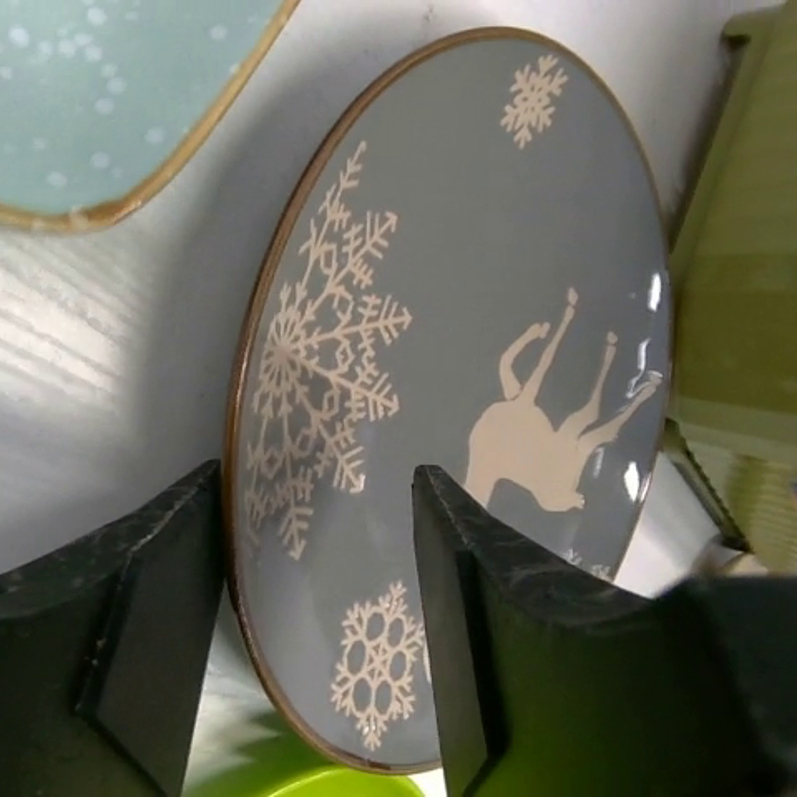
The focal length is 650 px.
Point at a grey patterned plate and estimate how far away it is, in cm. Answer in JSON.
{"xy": [487, 251], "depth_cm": 19.3}
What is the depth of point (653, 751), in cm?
4.0
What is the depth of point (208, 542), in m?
0.130
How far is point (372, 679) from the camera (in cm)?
17.8
